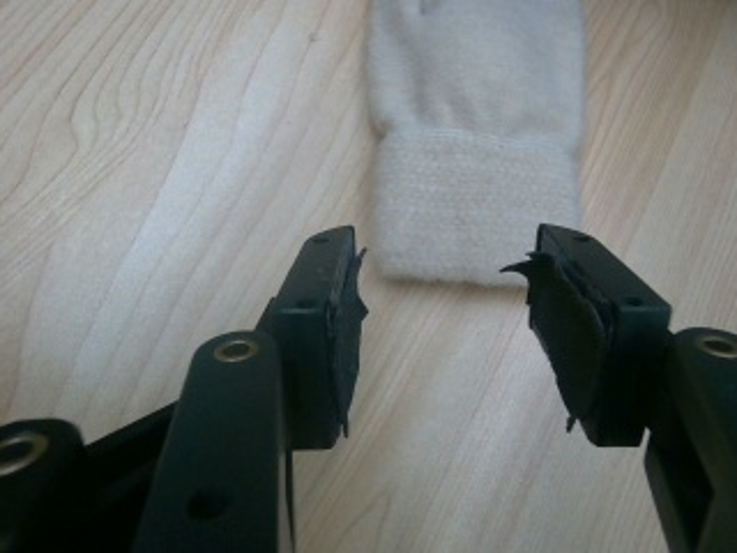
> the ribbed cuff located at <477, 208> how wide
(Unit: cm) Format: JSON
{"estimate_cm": 7.6}
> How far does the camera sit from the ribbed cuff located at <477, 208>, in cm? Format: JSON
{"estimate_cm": 17.9}
